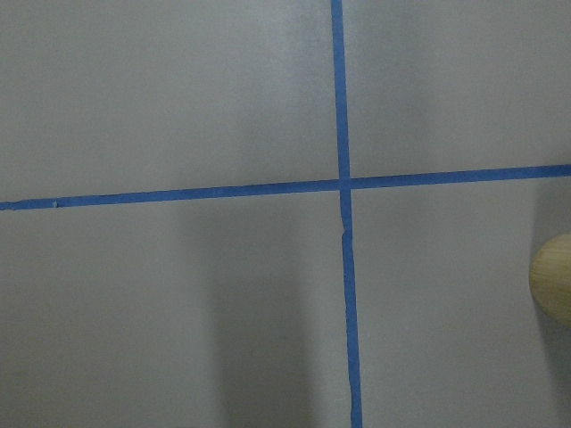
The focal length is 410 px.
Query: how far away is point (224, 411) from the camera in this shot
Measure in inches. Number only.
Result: 15.3
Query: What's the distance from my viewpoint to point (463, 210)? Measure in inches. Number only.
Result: 14.3
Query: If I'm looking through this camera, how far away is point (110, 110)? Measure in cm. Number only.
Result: 41.0
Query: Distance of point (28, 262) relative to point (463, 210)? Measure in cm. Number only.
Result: 42.5
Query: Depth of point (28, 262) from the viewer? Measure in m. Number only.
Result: 0.419
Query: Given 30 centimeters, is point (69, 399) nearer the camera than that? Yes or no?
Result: no
